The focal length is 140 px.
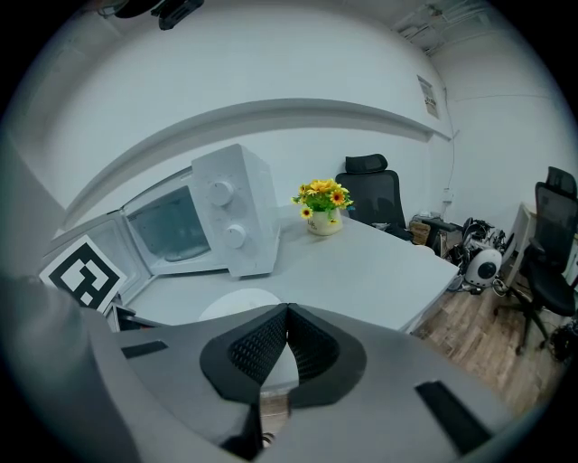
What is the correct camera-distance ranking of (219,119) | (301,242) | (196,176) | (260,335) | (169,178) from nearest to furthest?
(260,335)
(196,176)
(169,178)
(301,242)
(219,119)

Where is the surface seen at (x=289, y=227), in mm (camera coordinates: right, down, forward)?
(2, -32, 545)

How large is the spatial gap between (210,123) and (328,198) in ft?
3.32

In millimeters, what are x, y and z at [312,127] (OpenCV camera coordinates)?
(175, -824, 872)

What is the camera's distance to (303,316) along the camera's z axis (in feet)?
0.28

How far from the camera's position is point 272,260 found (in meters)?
0.27

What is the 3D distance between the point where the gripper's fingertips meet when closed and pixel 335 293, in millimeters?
141

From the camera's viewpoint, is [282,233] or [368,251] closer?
[368,251]

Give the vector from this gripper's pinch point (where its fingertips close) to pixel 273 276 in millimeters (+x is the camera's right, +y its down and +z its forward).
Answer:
(-27, 34, 176)

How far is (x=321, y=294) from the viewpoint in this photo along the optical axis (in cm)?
21.6

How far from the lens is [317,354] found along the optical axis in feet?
0.22

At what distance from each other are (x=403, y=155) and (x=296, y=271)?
1.74 metres

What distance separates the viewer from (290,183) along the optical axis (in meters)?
0.98

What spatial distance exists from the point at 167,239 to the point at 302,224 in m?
0.49

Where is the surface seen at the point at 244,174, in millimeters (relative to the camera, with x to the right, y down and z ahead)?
(-69, -94, 195)

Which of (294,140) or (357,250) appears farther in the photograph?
(294,140)

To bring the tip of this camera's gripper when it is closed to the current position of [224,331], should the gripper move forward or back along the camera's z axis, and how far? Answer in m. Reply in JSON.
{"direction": "back", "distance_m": 0.043}

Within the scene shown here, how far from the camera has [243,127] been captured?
78.2 cm

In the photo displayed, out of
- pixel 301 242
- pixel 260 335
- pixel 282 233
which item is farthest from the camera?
pixel 282 233

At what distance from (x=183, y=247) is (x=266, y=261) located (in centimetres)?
30.4

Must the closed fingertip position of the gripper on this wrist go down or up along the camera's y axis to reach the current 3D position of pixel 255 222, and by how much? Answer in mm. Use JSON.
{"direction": "up", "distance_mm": 76}

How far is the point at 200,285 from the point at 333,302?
0.985 feet

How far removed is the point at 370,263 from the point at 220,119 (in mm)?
1177

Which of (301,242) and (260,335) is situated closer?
(260,335)

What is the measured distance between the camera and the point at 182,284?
29.8cm

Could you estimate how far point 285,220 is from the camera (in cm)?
65.2

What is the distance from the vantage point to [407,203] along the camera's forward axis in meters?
1.30
